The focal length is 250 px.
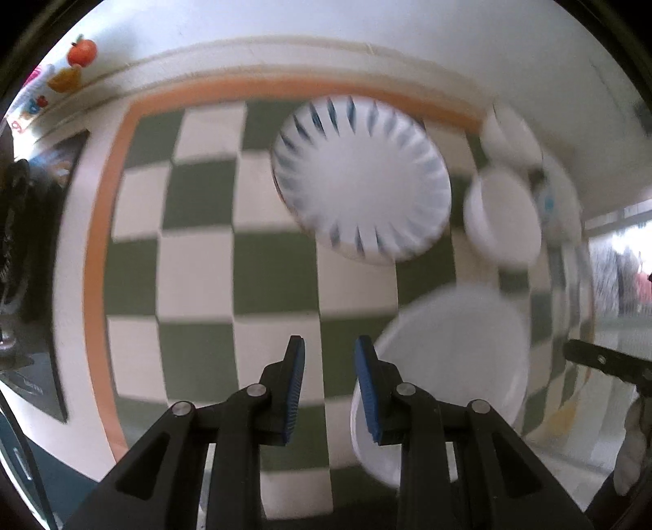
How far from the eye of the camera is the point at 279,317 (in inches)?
8.90

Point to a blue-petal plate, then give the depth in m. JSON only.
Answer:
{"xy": [362, 188], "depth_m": 0.259}

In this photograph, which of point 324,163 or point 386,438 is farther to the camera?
point 324,163

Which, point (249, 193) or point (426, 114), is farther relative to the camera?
point (426, 114)

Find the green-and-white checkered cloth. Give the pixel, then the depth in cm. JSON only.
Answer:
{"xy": [195, 277], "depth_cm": 21.5}

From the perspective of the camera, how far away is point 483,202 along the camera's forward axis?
22.2cm

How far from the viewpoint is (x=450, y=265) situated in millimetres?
270

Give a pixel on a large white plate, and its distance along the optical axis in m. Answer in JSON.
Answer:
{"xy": [448, 359], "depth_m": 0.230}

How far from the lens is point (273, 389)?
0.260 ft

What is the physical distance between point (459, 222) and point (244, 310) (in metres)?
0.274

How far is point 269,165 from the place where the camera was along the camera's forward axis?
0.243 meters

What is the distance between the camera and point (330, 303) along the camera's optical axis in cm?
23.7

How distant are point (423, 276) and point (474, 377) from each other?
13.6cm

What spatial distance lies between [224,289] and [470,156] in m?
0.385

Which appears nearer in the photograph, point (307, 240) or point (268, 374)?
point (268, 374)

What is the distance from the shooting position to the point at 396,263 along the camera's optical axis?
0.256 meters

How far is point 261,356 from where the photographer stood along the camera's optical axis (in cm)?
21.8

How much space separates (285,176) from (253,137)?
0.070m

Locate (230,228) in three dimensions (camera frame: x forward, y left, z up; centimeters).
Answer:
(22.7, 9.6, 4.6)

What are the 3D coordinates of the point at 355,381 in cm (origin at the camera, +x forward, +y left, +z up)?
(23.2, -2.9, -10.7)
